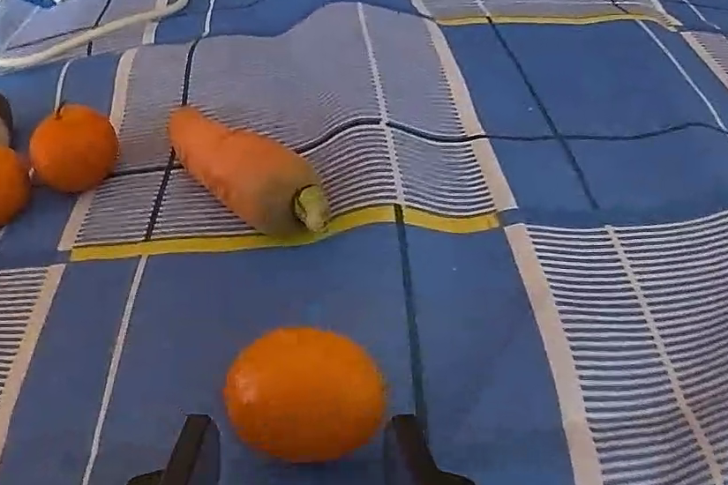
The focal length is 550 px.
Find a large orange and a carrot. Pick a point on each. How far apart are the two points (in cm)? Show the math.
Large orange: at (303, 394), depth: about 12.1 cm
Carrot: at (250, 172), depth: about 17.7 cm
Difference in the image plane: about 6.4 cm
Depth difference = 17.7 - 12.1 = 5.6 cm
Distance = sqrt(difference in the image plane^2 + depth difference^2) = sqrt(6.4^2 + 5.6^2) = 8.5 cm
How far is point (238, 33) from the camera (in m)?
0.283
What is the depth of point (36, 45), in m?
0.314
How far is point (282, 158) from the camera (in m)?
0.176
